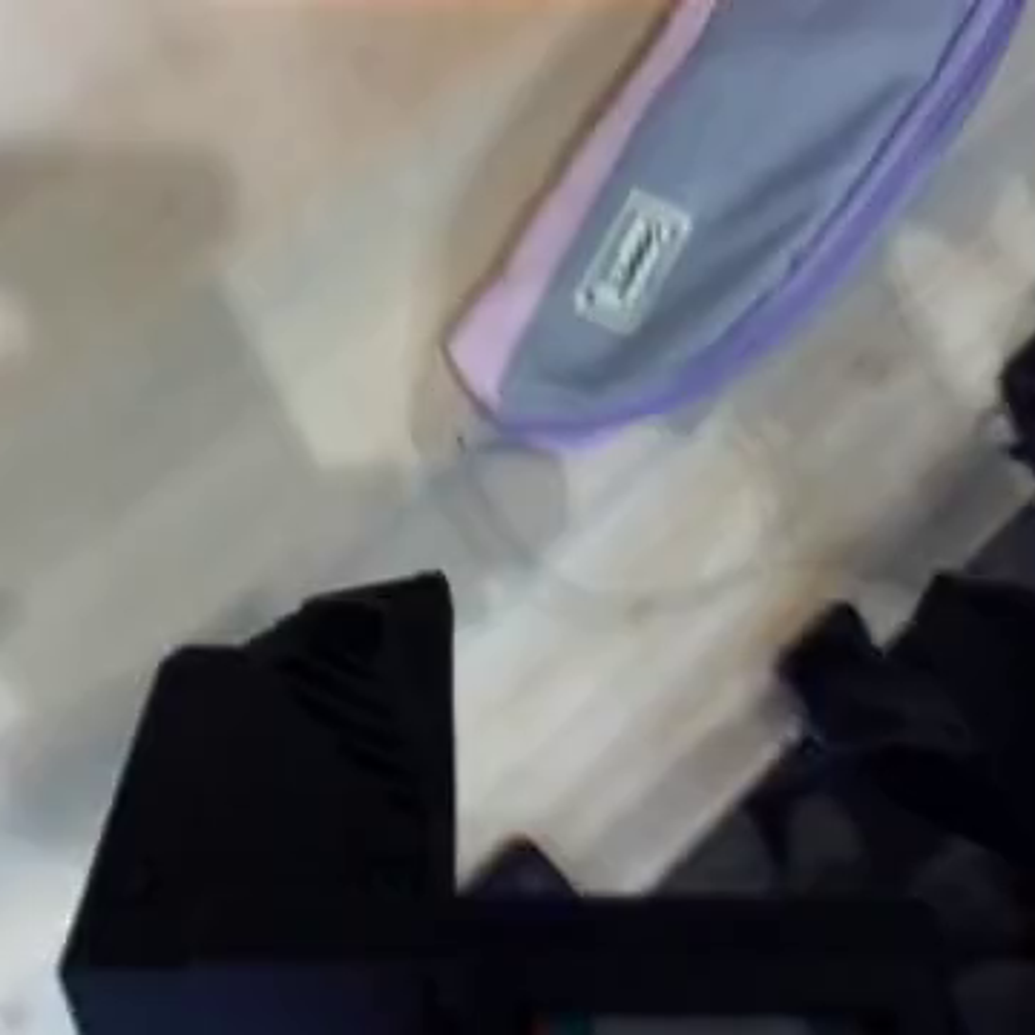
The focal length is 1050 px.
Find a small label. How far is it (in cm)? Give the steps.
Location: (645, 242)
Opposite edges: (599, 322), (666, 205)
Size in pixels = √((666 − 599)² + (322 − 205)²) = 135 px
True size ≈ 4.0 cm
Depth = focal length × true size / size in pixels = 1050 × 4.0 / 135 = 31.1 cm
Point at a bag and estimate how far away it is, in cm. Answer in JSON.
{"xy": [792, 104], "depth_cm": 30.9}
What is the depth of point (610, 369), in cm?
32.1
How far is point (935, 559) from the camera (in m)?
0.481
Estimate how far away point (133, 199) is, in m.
0.305
